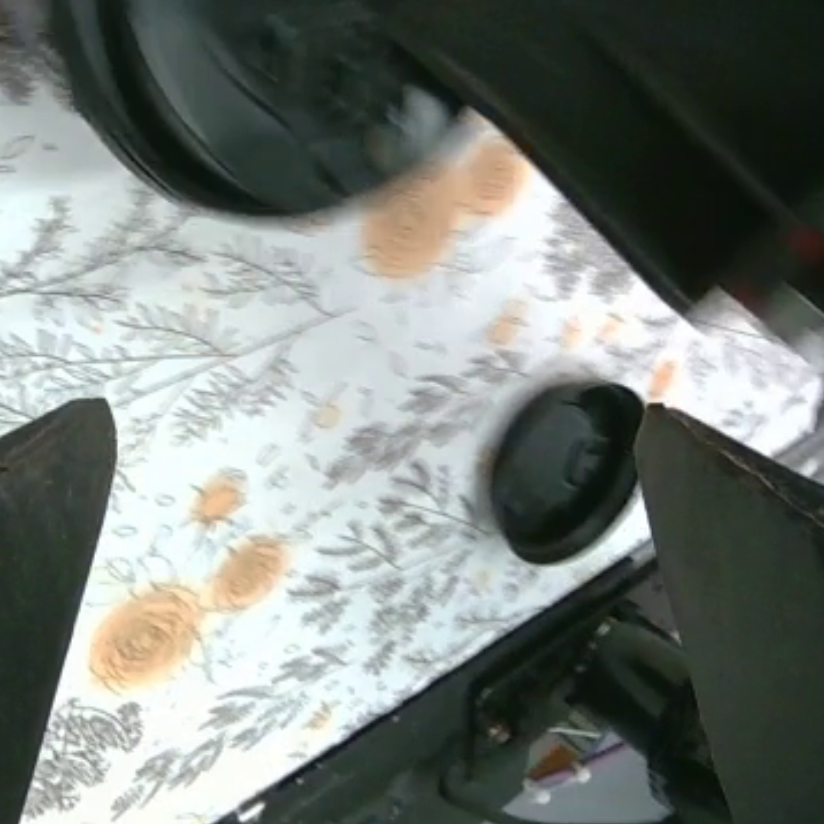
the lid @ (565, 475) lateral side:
right
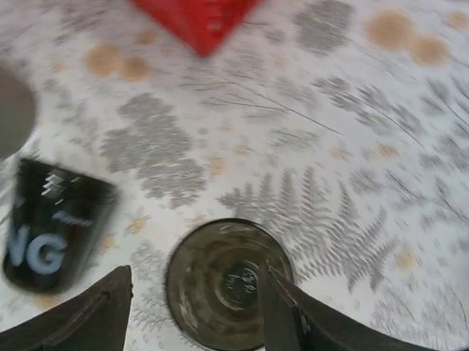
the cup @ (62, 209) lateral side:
left
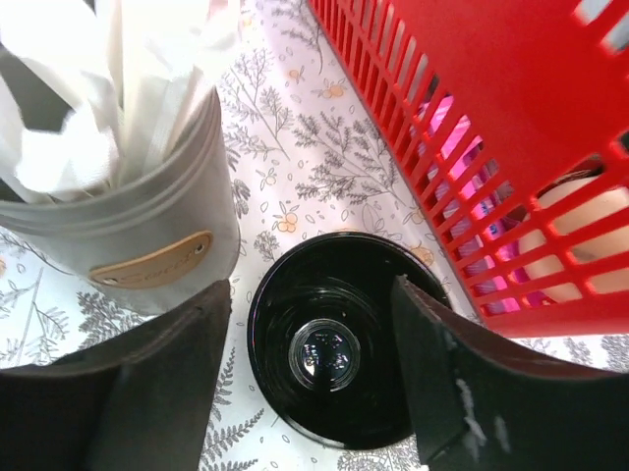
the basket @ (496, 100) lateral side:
right
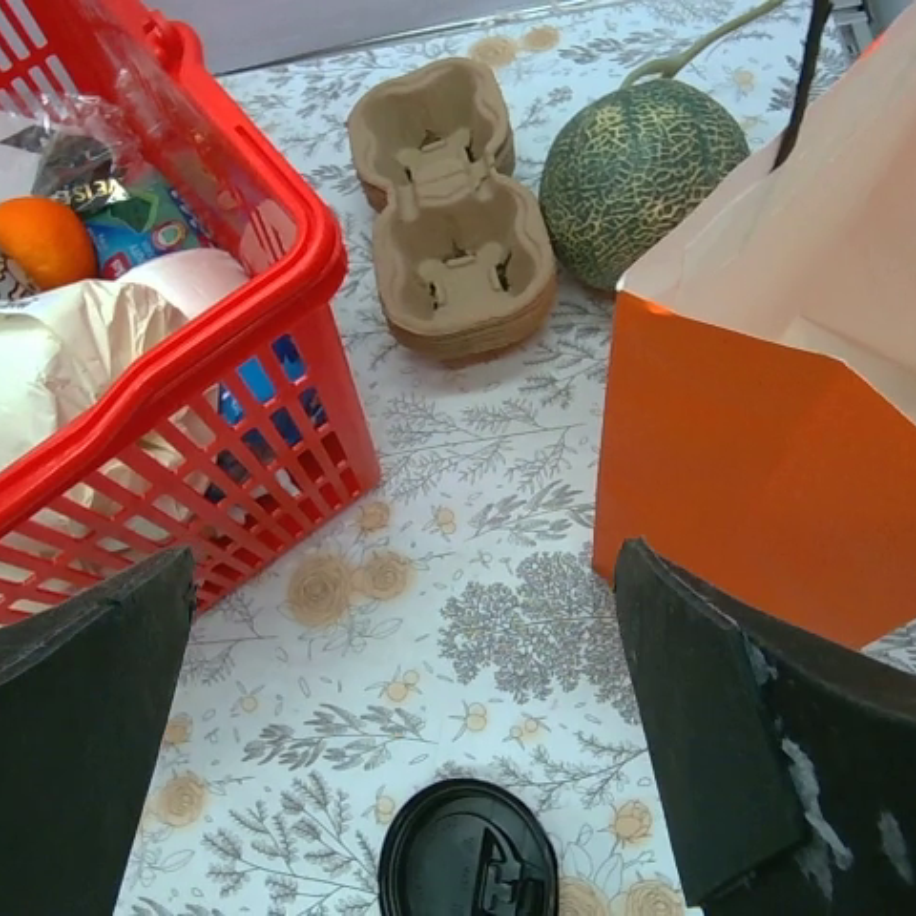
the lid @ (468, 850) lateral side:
right
